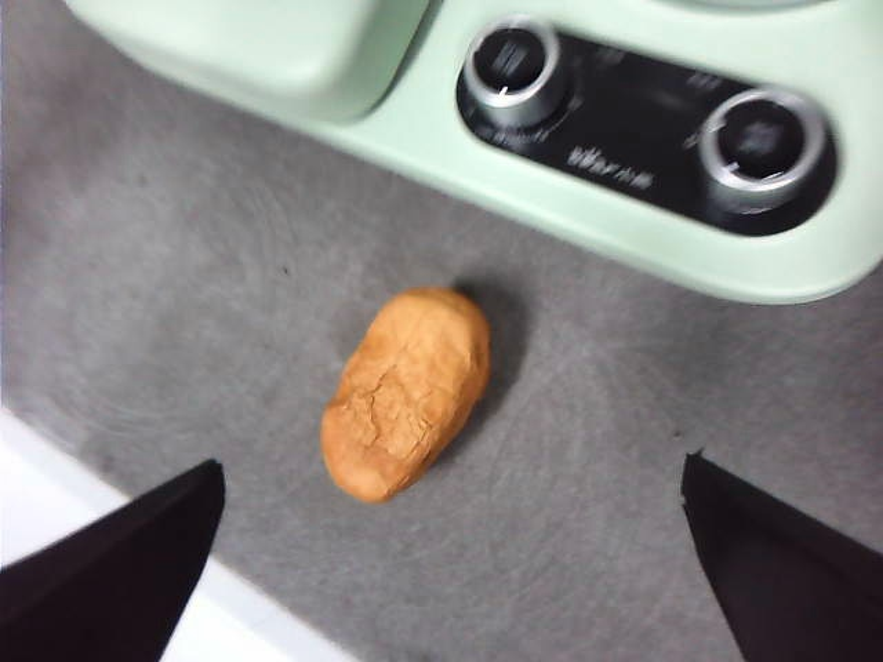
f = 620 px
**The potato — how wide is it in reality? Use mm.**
About 53mm, judging by the image.

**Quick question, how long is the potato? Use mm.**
Around 90mm, longest side.

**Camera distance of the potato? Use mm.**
I'd say 241mm.

